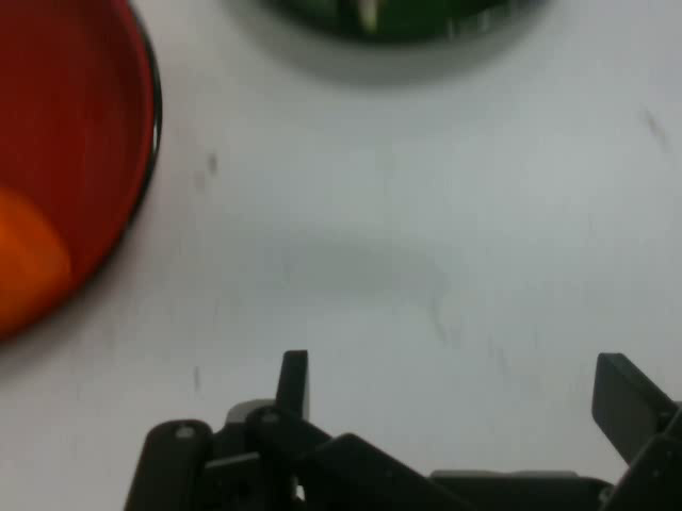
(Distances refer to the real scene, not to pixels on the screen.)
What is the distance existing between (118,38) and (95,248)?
0.11m

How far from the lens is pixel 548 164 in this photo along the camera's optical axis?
34.2cm

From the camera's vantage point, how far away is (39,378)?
32.4 cm

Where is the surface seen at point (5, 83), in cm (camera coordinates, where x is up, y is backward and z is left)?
(8.9, -33.7, 17.4)

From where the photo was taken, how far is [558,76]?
0.35m

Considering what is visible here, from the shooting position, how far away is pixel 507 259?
332mm

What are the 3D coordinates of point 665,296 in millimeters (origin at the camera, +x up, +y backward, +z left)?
(-21, -325, -162)

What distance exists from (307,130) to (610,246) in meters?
0.17

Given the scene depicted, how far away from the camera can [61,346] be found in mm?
327

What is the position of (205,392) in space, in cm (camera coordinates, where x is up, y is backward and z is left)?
(-6.9, -32.2, 6.8)

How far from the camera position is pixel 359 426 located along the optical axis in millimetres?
317

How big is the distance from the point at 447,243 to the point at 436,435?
3.81 inches

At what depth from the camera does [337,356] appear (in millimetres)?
324

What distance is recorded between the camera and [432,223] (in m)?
0.34

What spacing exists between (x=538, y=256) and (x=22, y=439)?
0.27 metres

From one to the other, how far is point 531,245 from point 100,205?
0.717ft

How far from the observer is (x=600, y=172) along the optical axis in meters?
0.34

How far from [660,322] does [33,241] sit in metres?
0.30
